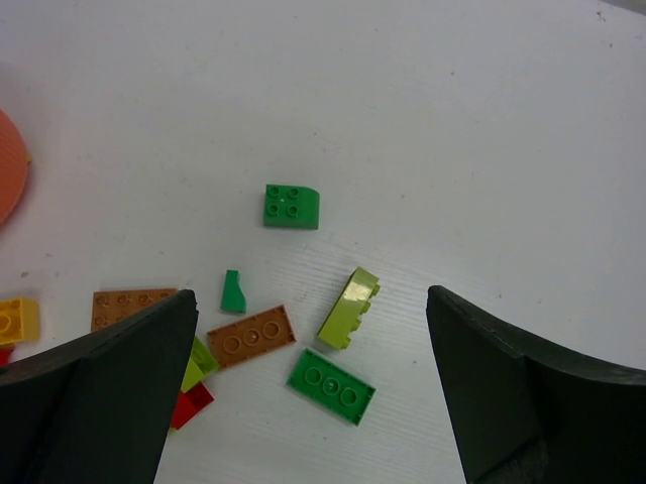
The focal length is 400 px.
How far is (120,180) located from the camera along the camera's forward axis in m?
0.345

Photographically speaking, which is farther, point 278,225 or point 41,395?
point 278,225

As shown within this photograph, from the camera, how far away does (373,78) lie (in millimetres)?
401

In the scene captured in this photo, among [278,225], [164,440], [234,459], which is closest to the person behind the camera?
[164,440]

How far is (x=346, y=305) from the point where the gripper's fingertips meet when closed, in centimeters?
16.1

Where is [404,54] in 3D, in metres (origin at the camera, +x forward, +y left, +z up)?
(0.414, -0.083, 0.198)

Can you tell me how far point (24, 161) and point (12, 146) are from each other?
0.017 metres

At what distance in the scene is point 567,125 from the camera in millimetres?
412

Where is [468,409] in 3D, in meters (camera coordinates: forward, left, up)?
(0.106, -0.039, -0.044)

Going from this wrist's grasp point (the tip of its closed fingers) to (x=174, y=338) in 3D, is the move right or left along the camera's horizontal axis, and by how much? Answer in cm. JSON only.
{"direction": "left", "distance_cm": 4.3}

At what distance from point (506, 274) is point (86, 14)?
47.2 cm

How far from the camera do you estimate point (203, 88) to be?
14.87 inches

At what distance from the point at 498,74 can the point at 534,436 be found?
1.427ft

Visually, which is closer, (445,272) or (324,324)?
(324,324)

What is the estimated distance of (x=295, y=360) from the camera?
321mm

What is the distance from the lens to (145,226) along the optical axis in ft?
1.105

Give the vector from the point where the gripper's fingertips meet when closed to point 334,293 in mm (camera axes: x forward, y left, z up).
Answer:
(190, -13, -22)

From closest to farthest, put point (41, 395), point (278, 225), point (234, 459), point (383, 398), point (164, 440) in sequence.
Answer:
point (41, 395) < point (164, 440) < point (234, 459) < point (383, 398) < point (278, 225)

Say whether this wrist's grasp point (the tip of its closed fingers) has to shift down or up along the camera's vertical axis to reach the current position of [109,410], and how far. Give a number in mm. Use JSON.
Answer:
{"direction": "down", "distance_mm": 18}

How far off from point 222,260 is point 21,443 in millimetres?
275

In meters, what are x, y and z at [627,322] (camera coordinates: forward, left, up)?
(0.360, -0.276, -0.071)

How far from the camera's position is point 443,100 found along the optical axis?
403mm

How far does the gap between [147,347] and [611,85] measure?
20.79 inches

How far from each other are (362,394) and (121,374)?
0.244 m

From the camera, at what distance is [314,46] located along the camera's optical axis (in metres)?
0.404

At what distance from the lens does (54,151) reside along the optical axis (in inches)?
13.61
